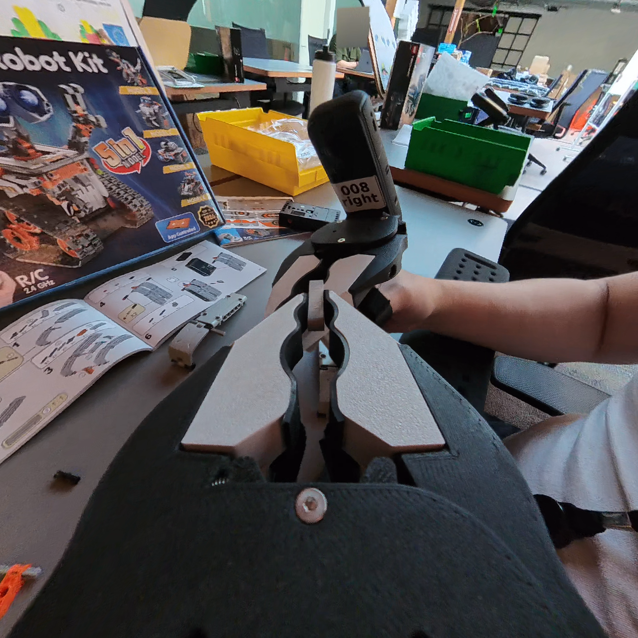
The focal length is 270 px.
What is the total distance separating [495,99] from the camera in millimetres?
1058

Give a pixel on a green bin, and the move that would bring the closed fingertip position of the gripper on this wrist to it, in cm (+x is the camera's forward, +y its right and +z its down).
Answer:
[466,155], offset (52.2, 37.3, -39.8)

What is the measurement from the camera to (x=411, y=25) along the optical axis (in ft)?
13.960

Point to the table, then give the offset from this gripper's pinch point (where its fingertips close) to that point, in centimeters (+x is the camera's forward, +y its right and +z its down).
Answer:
(85, 431), offset (6.5, -18.9, 10.6)

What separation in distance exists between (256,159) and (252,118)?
0.238 metres

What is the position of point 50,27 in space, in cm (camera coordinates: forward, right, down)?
(33.7, -33.8, -36.7)

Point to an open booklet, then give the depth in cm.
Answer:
(120, 310), 30.2 cm

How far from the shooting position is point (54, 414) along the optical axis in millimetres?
217

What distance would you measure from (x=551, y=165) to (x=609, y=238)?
15.009 feet

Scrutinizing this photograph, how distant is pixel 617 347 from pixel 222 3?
225.84 inches

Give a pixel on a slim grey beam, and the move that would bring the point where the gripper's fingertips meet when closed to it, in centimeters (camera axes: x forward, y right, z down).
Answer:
(316, 305), offset (-2.0, -0.1, 0.8)

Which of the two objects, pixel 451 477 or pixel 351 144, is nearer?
pixel 451 477

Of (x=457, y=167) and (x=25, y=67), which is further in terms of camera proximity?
(x=457, y=167)

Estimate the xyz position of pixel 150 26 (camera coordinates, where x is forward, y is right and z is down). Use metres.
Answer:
(1.371, -0.862, -1.497)

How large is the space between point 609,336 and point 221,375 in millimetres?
378

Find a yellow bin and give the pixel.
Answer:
(255,152)

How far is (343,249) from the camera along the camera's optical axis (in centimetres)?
20.2

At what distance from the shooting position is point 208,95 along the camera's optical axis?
6.021ft

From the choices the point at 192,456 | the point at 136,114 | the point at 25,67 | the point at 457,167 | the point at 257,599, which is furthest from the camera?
the point at 457,167

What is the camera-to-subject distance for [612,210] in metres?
0.752

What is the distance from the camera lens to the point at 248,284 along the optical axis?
368mm

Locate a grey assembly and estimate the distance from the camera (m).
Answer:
(203,325), 0.279 m

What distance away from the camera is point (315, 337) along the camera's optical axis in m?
0.151
